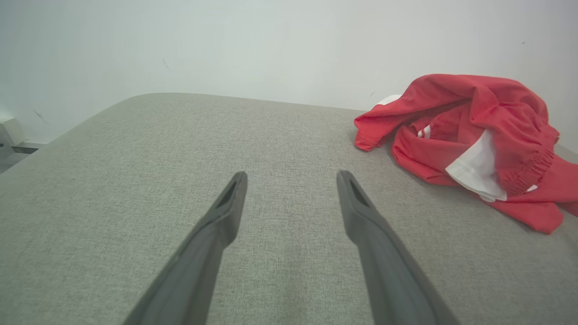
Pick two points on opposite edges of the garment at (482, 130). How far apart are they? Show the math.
Real size ≈ 12.9 cm
Edge pixels: (458, 185), (506, 78)
Apparent size = √((506 − 458)² + (185 − 78)²) = 117 px
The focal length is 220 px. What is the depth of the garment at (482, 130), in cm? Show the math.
Distance = focal length × real size ÷ apparent size = 220 × 12.9 ÷ 117 = 24.3 cm
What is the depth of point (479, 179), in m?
0.23
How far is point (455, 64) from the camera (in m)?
0.60
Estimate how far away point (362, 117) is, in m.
0.32
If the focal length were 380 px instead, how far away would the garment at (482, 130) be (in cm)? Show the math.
Distance = focal length × real size ÷ apparent size = 380 × 12.9 ÷ 117 = 41.9 cm
